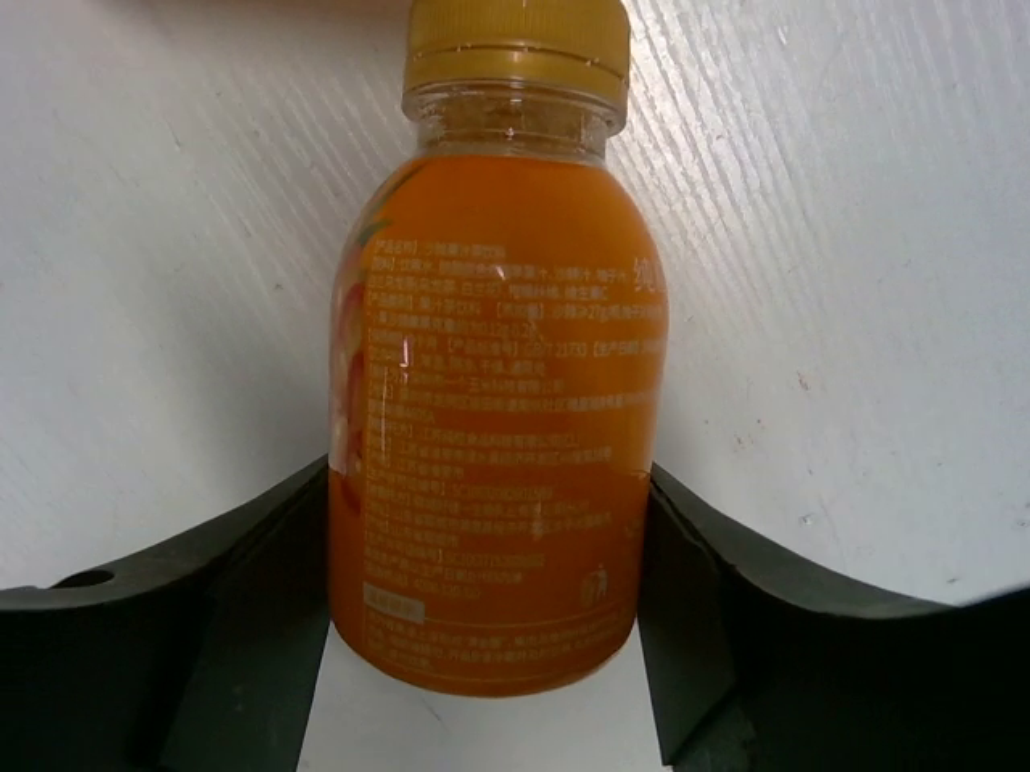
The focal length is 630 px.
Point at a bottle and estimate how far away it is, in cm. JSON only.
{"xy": [502, 304], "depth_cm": 9.2}
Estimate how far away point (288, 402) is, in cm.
16.6
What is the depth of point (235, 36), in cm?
13.5
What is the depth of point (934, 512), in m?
0.171
